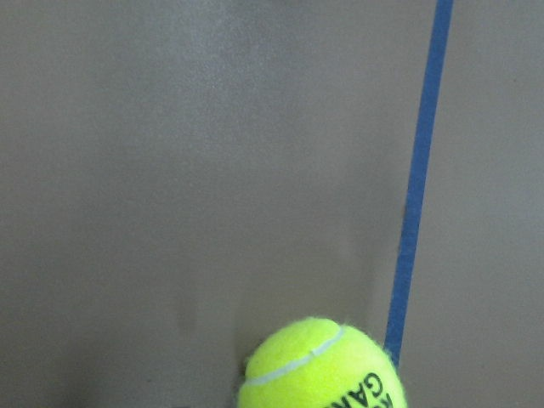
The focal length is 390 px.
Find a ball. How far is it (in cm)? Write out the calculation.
Pixel: (318, 363)
Edges: (247, 362), (391, 362)
Size in the image = 391 - 247 = 144 px
True size: about 5.7 cm
Depth = focal length * true size / size in the image = 390 * 5.7 / 144 = 15.4 cm
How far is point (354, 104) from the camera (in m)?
0.20
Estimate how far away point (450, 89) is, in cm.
21.6
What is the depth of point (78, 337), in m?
0.18
